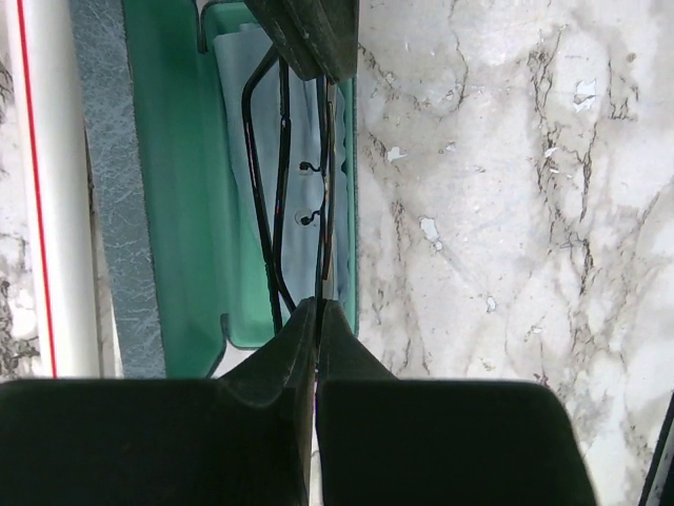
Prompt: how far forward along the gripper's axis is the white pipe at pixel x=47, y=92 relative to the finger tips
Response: 8.4 cm

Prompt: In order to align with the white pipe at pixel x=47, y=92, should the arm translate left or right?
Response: left

